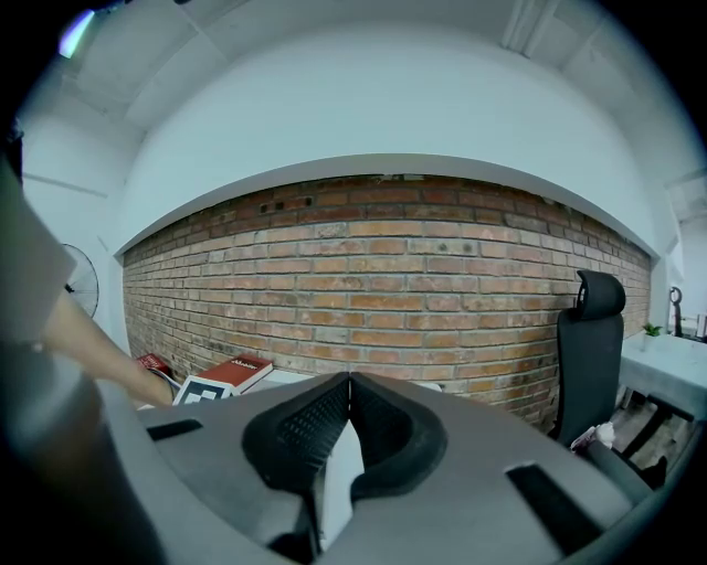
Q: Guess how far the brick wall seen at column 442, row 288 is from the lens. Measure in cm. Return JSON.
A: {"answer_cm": 47.7}
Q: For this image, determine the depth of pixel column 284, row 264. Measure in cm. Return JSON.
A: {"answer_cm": 55.5}
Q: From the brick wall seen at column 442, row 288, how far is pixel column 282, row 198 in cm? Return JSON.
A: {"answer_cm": 64.0}
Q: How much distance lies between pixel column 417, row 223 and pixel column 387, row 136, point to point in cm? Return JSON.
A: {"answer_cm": 26.8}
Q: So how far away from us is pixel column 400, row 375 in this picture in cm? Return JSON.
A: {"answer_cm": 50.1}
